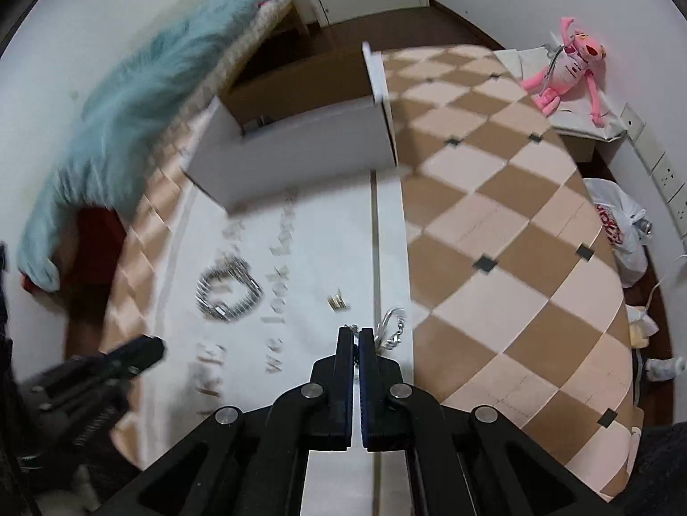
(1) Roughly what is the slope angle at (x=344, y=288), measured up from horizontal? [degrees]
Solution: 0°.
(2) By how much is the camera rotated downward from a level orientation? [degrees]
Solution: 60°.
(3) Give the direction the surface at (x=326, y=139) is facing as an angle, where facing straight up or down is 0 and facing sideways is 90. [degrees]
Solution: 89°.
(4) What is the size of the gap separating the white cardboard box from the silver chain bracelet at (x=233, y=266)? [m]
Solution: 0.05 m.
